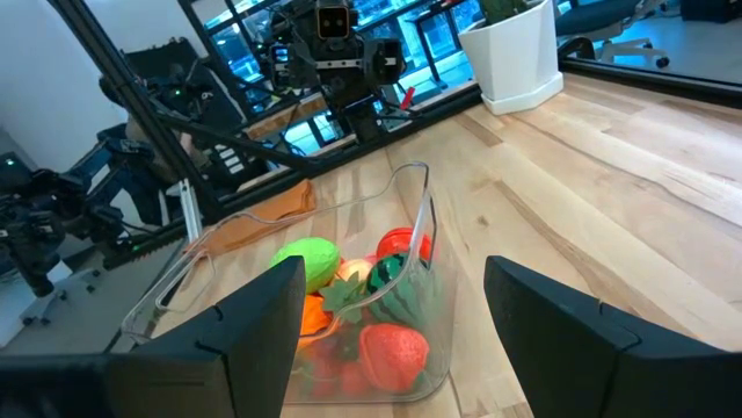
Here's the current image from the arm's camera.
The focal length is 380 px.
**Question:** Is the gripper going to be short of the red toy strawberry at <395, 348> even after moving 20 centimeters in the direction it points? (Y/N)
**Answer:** N

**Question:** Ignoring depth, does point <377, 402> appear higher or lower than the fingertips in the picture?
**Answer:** Point <377, 402> is lower in the picture.

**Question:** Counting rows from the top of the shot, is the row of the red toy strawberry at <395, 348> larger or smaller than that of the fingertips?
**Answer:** The row number is larger for the red toy strawberry at <395, 348>.

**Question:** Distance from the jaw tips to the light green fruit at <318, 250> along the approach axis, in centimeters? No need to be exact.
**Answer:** Estimated 20 centimeters.

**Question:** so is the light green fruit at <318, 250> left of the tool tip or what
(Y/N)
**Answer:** Y

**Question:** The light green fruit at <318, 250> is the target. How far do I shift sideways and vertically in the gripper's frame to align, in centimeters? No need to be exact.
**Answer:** You'd move 5 centimeters left and 9 centimeters down.

